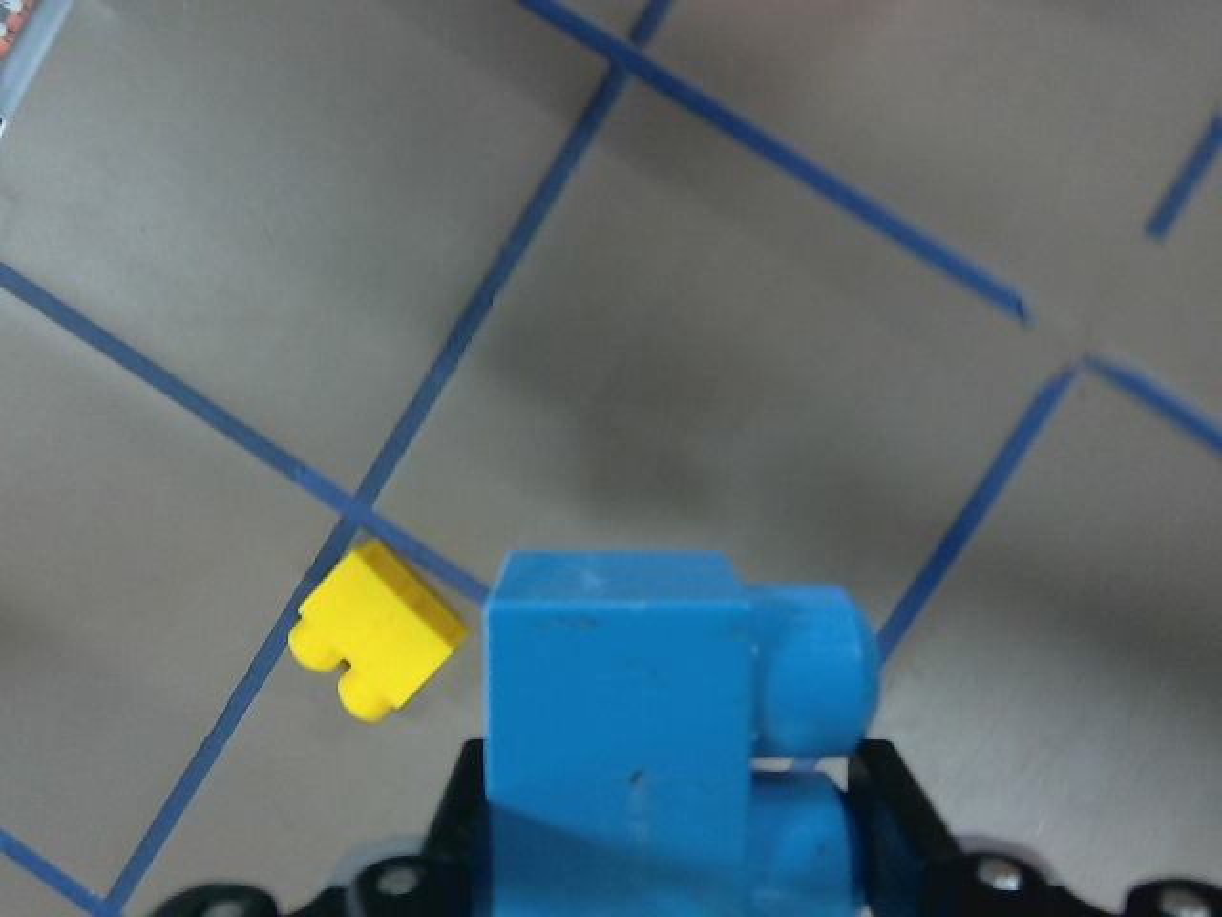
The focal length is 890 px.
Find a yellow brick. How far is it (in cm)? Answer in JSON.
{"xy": [371, 616], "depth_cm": 39.5}
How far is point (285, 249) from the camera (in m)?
0.421
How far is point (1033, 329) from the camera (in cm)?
40.3
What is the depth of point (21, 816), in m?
0.445
